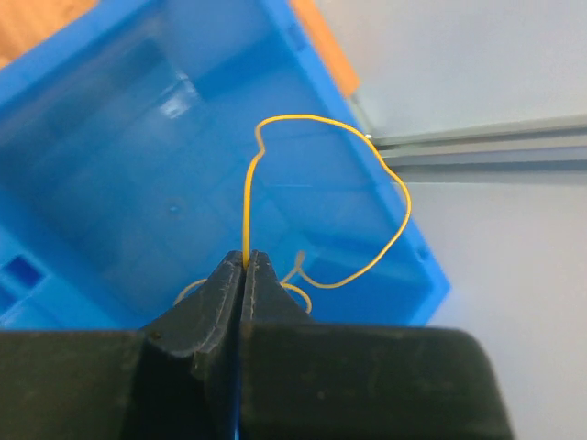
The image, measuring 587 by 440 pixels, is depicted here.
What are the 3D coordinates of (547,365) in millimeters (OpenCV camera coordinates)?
(115, 66, 190)

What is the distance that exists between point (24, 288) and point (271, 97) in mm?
142

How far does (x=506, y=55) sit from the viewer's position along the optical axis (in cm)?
25.0

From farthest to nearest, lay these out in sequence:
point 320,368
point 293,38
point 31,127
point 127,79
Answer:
point 127,79 → point 31,127 → point 293,38 → point 320,368

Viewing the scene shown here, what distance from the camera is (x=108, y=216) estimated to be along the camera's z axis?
0.235 meters

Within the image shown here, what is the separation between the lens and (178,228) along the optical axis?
260 millimetres

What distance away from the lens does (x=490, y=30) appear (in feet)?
0.802

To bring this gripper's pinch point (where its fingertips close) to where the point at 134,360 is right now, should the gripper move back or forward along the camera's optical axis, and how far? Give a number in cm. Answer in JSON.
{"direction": "back", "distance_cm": 11.4}

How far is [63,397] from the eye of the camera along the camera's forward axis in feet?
0.094

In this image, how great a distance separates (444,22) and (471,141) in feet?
0.300

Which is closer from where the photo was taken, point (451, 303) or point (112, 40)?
point (112, 40)

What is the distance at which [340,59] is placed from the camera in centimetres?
32.7

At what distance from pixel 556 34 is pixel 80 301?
271 millimetres

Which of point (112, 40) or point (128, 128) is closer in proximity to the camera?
point (112, 40)

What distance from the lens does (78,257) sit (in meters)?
0.227

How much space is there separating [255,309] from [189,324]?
0.65 inches

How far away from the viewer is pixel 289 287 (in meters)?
0.308

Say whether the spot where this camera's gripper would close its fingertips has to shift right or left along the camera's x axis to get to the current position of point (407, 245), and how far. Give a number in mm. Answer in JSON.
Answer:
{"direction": "right", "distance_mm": 83}

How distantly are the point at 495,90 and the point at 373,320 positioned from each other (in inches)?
6.79

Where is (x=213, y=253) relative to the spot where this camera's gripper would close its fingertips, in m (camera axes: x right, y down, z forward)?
(-0.037, 0.007, 0.128)

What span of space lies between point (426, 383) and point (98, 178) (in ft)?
0.783

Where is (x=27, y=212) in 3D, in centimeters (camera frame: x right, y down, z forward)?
(-14.5, -0.4, 20.1)

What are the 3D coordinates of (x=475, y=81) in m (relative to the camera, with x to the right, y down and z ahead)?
(0.122, -0.094, 0.275)

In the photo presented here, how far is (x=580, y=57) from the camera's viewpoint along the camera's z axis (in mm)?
227

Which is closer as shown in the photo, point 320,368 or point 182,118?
point 320,368

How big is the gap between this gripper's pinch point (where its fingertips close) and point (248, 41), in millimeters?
108

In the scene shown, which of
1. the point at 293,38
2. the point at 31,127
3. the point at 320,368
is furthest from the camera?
the point at 31,127
